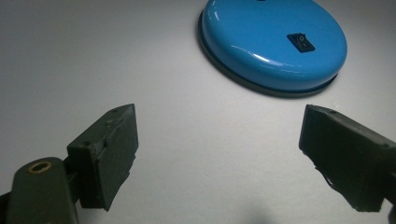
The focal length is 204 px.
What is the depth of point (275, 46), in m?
0.164
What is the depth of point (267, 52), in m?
0.159
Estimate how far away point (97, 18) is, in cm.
18.7
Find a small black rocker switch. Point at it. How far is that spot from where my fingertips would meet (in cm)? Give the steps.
Where the fingertips would meet: pixel (216, 115), depth ≈ 11.2 cm
Small black rocker switch: pixel (302, 42), depth ≈ 16.9 cm
Ahead = object depth - fingertip depth = 16.9 - 11.2 = 5.7 cm
Right of the fingertips ≈ 7.7 cm
Down from the fingertips ≈ -6.1 cm
Total distance = √(ahead² + right² + down²) = √(5.7² + 7.7² + (-6.1)²) = 11.4 cm
